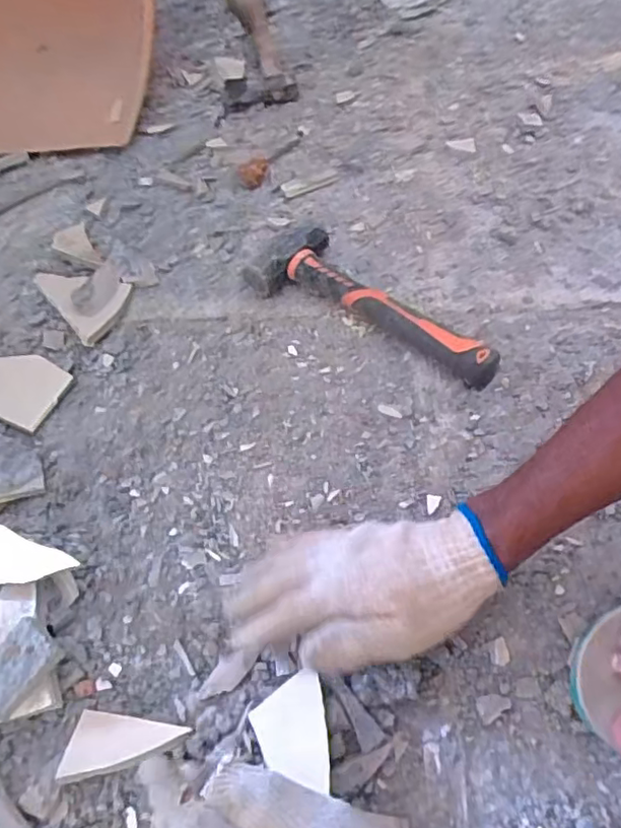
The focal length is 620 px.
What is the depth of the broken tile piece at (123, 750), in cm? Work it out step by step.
Edges: (59, 763), (191, 730)
Actual size ≈ 9.1 cm
Size in pixels = √((191 − 59)² + (763 − 730)²) = 136 px
Depth = focal length × actual size ÷ size in pixels = 620 × 9.1 ÷ 136 = 41.5 cm
